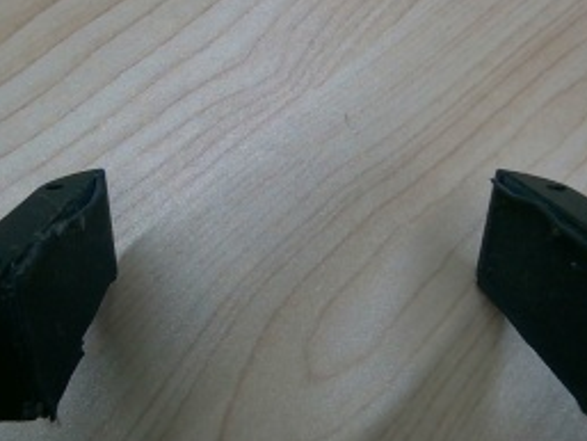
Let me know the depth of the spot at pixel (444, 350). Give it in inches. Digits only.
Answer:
3.9
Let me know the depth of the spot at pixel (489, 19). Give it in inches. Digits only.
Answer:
5.3
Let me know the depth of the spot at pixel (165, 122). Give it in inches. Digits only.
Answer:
4.6
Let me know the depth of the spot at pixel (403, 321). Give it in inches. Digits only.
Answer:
4.0
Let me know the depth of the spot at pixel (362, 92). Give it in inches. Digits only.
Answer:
4.8
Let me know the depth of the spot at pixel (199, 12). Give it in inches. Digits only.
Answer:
5.1
